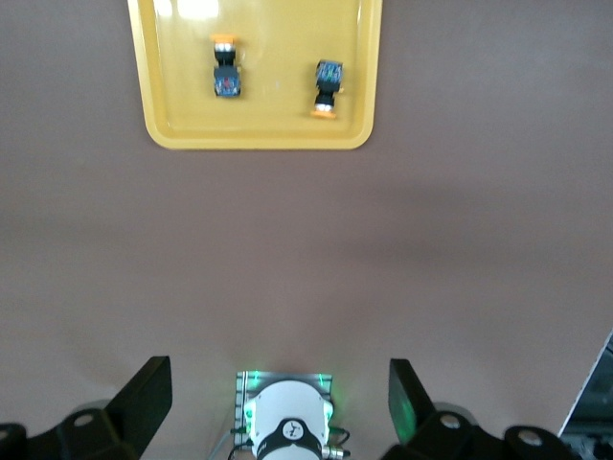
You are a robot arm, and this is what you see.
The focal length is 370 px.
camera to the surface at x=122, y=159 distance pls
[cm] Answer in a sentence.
In camera coordinates, the surface at x=122, y=159 has a depth of 58.1 centimeters.
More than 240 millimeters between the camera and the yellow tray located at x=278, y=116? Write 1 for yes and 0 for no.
1
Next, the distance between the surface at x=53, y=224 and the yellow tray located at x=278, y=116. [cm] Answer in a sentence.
The distance of the surface at x=53, y=224 from the yellow tray located at x=278, y=116 is about 41.6 centimeters.
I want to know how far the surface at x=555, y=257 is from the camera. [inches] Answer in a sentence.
The z-distance from the camera to the surface at x=555, y=257 is 27.6 inches.
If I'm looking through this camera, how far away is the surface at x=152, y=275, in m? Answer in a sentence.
From where the picture was taken, the surface at x=152, y=275 is about 0.660 meters away.
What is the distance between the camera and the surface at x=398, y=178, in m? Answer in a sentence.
Relative to the camera, the surface at x=398, y=178 sits at a depth of 0.622 meters.
